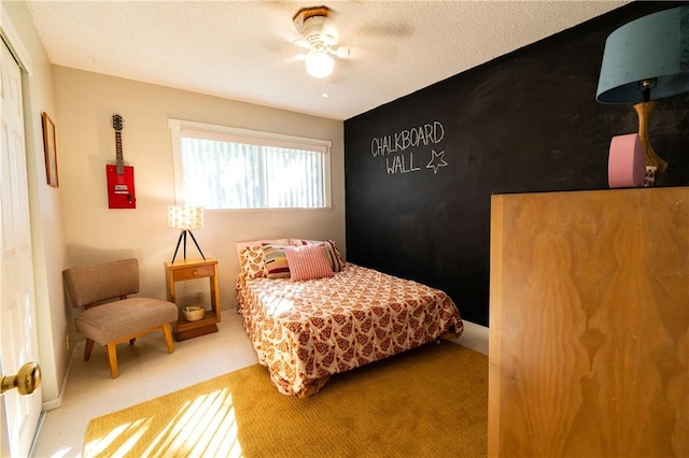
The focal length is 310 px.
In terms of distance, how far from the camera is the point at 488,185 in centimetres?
275

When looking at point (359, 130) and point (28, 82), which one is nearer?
point (28, 82)

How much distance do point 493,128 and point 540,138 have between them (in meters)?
0.41

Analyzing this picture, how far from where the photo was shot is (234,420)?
176 centimetres

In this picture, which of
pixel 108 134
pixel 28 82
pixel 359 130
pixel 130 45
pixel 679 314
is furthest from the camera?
pixel 359 130

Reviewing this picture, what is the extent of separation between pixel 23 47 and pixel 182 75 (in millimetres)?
1232

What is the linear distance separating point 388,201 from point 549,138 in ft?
5.86

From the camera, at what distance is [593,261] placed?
2.57 ft

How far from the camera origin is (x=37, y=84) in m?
1.94

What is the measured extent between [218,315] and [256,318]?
76 cm

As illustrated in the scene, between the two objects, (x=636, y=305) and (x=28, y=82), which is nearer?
(x=636, y=305)

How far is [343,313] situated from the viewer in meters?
2.15

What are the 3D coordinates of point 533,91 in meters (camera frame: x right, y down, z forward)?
(1.47, -1.07, 2.39)

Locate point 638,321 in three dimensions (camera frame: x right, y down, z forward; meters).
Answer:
(0.68, 0.22, 0.71)

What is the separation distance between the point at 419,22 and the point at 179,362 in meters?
3.04

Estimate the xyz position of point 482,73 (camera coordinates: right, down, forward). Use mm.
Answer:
(1210, -1360, 2697)

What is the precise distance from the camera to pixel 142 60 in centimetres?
249

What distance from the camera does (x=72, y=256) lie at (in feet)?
8.75

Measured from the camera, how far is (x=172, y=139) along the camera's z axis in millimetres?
3074

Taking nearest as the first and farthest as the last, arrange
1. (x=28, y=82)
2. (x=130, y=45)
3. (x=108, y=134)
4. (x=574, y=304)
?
(x=574, y=304) < (x=28, y=82) < (x=130, y=45) < (x=108, y=134)

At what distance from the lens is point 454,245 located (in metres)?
3.04

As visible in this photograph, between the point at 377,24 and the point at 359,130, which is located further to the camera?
the point at 359,130

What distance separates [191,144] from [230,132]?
43 centimetres
